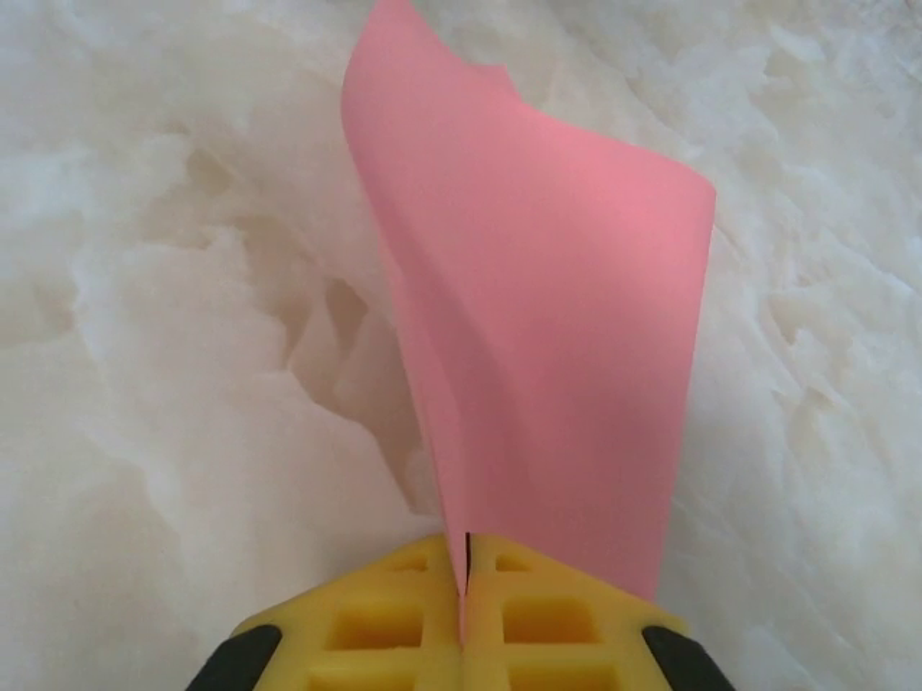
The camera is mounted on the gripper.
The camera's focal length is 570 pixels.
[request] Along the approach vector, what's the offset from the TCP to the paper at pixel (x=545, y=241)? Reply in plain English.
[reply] In the pointing direction, the distance still to close between the jaws and the paper at pixel (x=545, y=241) is 2.3 inches.
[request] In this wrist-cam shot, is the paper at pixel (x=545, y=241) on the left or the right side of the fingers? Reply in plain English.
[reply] Compared with the jaws, the paper at pixel (x=545, y=241) is off to the right.
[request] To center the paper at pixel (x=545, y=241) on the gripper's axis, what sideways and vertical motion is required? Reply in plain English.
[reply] Aligning the claw with the paper at pixel (x=545, y=241) in the gripper frame takes 0.7 inches right and 1.5 inches up.
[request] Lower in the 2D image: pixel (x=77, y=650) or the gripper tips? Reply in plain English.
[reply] Pixel (x=77, y=650) is lower in the 2D image.
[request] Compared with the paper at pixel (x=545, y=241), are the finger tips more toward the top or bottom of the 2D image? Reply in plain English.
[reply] The finger tips are nearer the bottom of the 2D image than the paper at pixel (x=545, y=241).
